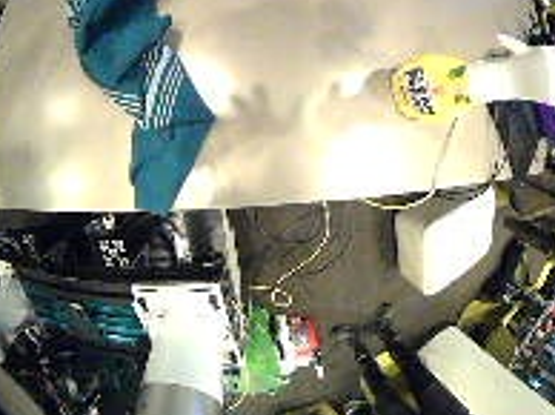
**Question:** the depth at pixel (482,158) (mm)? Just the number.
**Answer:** 366

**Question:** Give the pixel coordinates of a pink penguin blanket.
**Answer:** Not visible.

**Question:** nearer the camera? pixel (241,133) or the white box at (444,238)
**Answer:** pixel (241,133)

